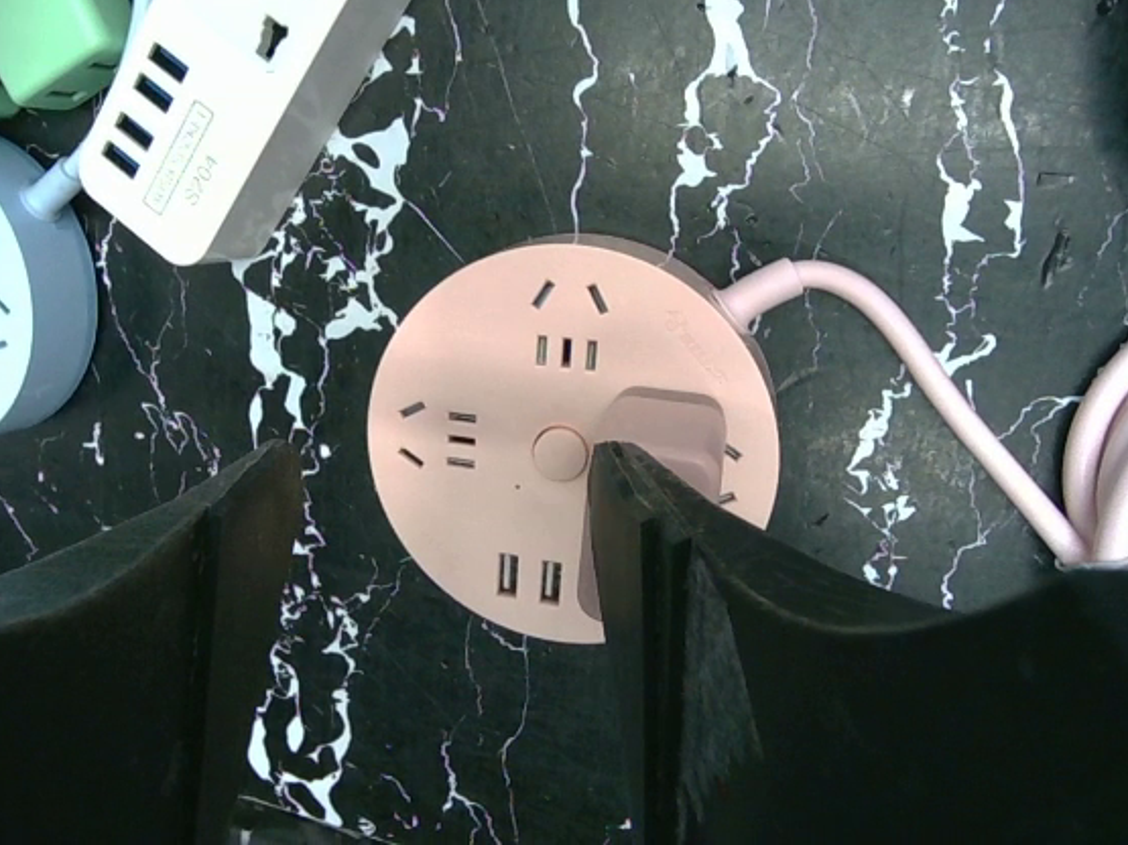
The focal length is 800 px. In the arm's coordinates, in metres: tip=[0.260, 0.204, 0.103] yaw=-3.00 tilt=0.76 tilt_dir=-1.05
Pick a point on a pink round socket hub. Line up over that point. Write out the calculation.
Pink round socket hub: pixel (496, 409)
Spot straight below the gripper: (525, 389)
Offset right in the picture ≈ -0.008 m
Offset up in the picture ≈ -0.006 m
Picture right, in the arm's axes = (cos(yaw), sin(yaw)) = (cos(-3.00), sin(-3.00)) = (-0.990, -0.141)
Picture up, in the arm's axes = (-sin(yaw), cos(yaw)) = (0.141, -0.990)
Move = offset right × picture right + offset up × picture up = -0.008 × (-0.990, -0.141) + (-0.006) × (0.141, -0.990) = (0.007, 0.007) m
Target = tip + move = (0.260, 0.204) + (0.007, 0.007) = (0.267, 0.211) m
Length of the move = √(0.007² + 0.007²) = 0.010 m
Lined up already (within 0.02 m)? 0.010 < 0.02, so yes
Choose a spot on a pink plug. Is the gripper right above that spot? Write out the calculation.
Pink plug: pixel (673, 423)
Spot straight below the gripper: (525, 389)
Offset right in the picture ≈ 0.038 m
Offset up in the picture ≈ 0.000 m
Picture right, in the arm's axes = (cos(yaw), sin(yaw)) = (cos(-3.00), sin(-3.00)) = (-0.990, -0.141)
Picture up, in the arm's axes = (-sin(yaw), cos(yaw)) = (0.141, -0.990)
Move = offset right × picture right + offset up × picture up = 0.038 × (-0.990, -0.141) + 0.000 × (0.141, -0.990) = (-0.038, -0.005) m
Target = tip + move = (0.260, 0.204) + (-0.038, -0.005) = (0.222, 0.199) m
Length of the move = √((-0.038)² + (-0.005)²) = 0.038 m
Lined up (within 0.02 m)? 0.038 ≥ 0.02, so no
